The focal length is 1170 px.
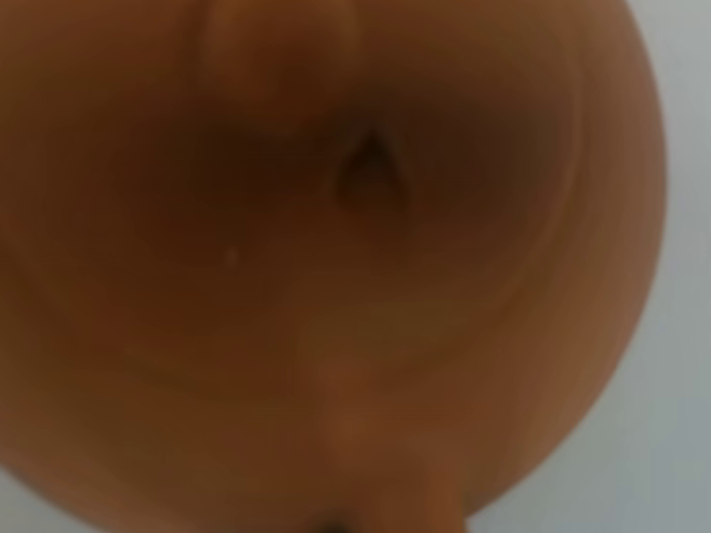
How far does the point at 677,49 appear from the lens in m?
0.313

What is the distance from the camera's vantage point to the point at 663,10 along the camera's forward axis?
0.312 meters

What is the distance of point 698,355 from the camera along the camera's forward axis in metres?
0.324

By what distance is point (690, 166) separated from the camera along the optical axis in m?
0.315

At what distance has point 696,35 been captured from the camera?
1.028ft

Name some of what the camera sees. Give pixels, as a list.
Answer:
- brown teapot (263, 210)

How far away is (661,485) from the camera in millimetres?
331

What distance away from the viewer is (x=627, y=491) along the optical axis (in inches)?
13.16

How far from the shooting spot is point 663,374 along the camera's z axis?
327mm
